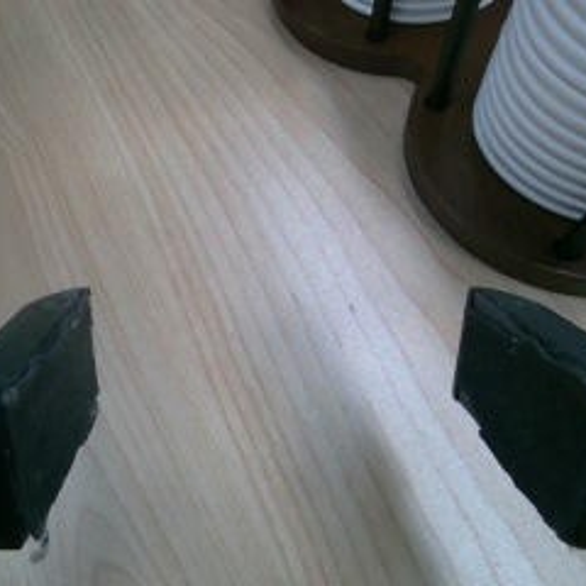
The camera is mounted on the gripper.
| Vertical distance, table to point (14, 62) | 0.000 meters |
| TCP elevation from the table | 0.048 meters |
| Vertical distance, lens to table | 0.153 meters |
